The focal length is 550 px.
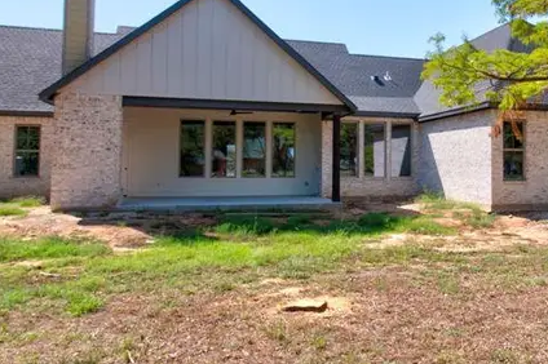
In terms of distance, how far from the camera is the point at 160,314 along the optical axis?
5856 mm

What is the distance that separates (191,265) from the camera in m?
8.24

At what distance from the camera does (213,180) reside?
1753cm

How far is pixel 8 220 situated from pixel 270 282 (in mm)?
8533

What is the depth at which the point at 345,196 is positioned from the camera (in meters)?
18.5

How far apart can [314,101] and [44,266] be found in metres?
8.33

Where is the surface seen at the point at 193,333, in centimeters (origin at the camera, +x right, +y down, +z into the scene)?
(-66, 131, 521)

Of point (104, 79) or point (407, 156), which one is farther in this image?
point (407, 156)

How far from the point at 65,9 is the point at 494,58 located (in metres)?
11.5

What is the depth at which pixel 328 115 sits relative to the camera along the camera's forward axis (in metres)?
17.4

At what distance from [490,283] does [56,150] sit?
1109cm

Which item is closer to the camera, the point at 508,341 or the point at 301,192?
the point at 508,341

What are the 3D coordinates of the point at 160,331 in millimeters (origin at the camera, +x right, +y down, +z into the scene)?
(-949, 1299, 5334)

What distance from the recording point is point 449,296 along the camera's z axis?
6.13m

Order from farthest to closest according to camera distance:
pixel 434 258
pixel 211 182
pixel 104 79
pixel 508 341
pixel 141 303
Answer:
pixel 211 182, pixel 104 79, pixel 434 258, pixel 141 303, pixel 508 341

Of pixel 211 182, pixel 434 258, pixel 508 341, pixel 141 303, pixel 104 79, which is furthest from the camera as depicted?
pixel 211 182

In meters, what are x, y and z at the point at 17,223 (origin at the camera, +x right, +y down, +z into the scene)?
(-5.14, 0.79, 12.75)

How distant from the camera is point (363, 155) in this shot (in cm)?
1899

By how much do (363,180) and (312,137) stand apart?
2.41 metres

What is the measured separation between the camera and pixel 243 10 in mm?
14348

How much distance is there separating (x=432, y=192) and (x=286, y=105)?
247 inches

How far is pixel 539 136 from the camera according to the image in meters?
15.2

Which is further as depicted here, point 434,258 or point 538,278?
point 434,258
